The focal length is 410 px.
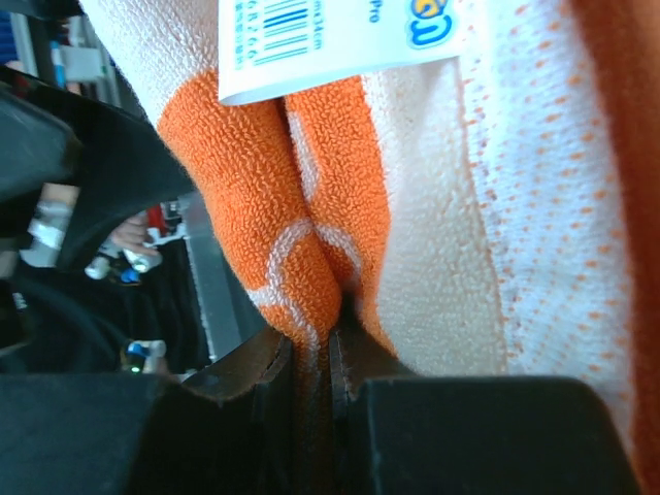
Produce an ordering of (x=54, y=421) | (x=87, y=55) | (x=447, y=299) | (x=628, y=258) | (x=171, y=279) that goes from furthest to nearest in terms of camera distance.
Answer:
(x=87, y=55)
(x=171, y=279)
(x=447, y=299)
(x=628, y=258)
(x=54, y=421)

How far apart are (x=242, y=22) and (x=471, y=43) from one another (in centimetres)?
5.5

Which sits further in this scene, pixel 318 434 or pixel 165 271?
pixel 165 271

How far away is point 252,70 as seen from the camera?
0.095 m

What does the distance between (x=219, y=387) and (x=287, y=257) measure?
39 millimetres

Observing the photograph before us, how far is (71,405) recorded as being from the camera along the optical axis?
0.032 meters

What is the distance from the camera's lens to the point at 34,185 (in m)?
0.134

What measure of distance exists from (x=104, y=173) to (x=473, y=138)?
0.216m

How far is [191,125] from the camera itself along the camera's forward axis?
0.103 meters

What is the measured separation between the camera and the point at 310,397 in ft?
0.334

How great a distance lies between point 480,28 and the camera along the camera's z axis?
0.228 feet

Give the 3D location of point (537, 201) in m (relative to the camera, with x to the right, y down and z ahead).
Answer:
(0.033, -0.008, 0.065)

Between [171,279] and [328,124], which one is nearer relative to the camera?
[328,124]

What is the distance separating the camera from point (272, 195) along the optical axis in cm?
10.1

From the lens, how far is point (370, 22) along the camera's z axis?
0.279 ft

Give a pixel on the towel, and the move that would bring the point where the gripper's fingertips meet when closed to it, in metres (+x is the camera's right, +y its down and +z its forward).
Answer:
[310, 197], offset (0.000, -0.033, -0.044)

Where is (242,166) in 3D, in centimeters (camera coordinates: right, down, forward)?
(-2.2, -2.1, 10.1)

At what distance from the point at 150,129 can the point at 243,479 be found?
0.200 m
